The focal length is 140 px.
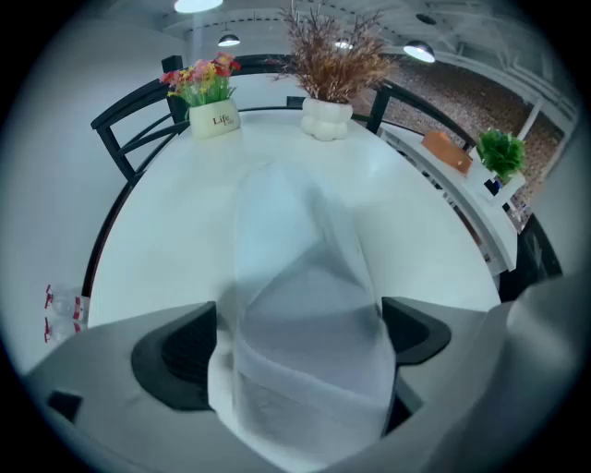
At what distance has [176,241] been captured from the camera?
11.7 centimetres

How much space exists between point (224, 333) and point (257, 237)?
3.16 inches

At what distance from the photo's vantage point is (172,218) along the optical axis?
0.434ft

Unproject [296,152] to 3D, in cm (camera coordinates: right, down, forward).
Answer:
(0.0, -14.3, 21.9)

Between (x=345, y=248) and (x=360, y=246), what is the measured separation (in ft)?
0.058

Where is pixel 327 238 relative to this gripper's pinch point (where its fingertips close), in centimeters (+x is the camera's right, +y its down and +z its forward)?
(1.8, -5.1, 0.9)

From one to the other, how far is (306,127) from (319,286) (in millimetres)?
325

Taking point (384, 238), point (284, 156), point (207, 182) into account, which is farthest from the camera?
point (284, 156)

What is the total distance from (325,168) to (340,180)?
0.109ft

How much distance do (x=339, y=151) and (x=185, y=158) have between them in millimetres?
303

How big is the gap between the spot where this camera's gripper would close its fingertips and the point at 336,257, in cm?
4.3

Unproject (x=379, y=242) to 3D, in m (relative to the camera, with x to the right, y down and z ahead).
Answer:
(0.084, 0.007, 0.130)

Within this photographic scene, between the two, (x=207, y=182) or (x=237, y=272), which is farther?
(x=207, y=182)

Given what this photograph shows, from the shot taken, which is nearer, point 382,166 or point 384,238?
point 384,238

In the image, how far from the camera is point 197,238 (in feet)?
0.395

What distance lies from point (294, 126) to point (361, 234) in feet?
1.122

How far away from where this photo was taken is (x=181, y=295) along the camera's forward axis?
0.091m

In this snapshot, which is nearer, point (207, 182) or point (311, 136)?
point (207, 182)

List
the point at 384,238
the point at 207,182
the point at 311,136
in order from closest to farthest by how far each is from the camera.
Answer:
the point at 384,238 → the point at 207,182 → the point at 311,136

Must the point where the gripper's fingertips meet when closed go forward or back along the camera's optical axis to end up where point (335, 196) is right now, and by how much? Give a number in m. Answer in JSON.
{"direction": "forward", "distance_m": 0.034}

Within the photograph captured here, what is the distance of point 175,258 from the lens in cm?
10.8

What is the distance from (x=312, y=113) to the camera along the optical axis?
234mm

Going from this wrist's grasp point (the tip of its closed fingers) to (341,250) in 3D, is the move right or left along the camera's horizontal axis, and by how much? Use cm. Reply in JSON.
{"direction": "right", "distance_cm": 3.0}

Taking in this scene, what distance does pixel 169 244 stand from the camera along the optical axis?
11.5 centimetres

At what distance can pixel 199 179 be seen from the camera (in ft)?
0.561

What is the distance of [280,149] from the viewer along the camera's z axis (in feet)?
0.738

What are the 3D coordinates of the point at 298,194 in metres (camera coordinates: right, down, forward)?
(0.002, -0.041, 0.135)
